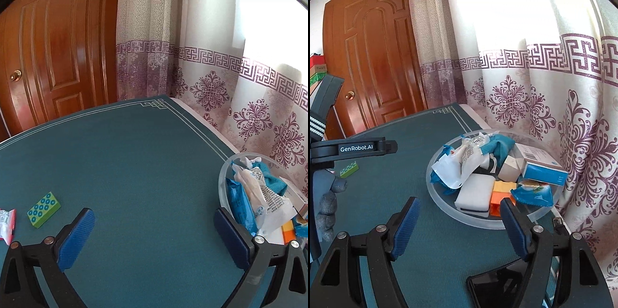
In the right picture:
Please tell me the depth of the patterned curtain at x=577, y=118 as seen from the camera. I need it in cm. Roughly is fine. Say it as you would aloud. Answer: thirteen centimetres
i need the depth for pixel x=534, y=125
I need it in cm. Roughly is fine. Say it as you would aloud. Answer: twenty-seven centimetres
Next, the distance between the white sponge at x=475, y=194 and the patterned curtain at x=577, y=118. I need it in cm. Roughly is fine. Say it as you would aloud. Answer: sixteen centimetres
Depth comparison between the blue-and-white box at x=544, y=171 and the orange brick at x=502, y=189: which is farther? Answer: the orange brick
